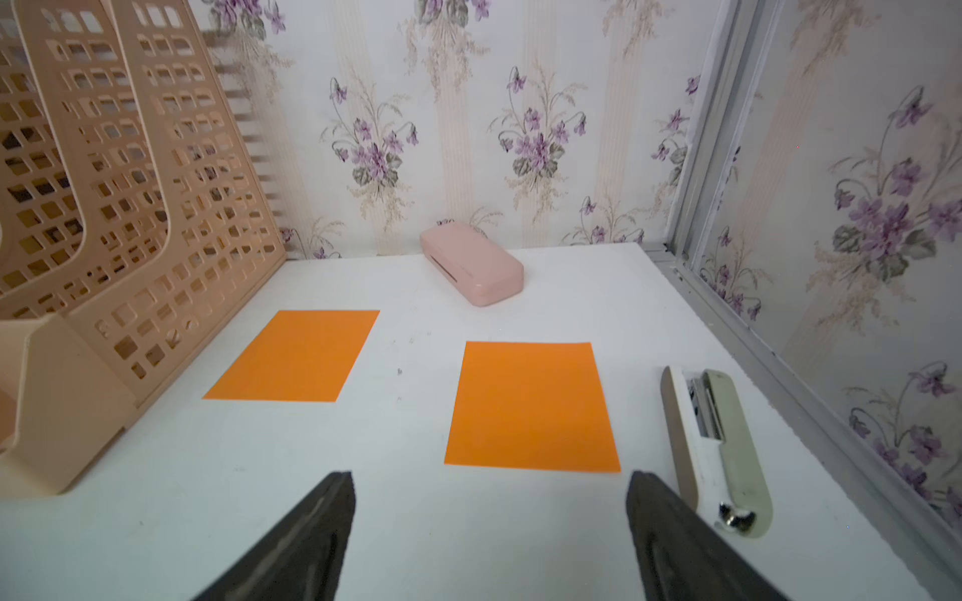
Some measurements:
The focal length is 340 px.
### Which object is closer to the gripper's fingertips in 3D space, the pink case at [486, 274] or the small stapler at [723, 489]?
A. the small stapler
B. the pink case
A

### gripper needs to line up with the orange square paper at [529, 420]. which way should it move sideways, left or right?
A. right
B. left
A

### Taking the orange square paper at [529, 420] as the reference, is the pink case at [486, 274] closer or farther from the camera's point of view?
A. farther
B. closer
A

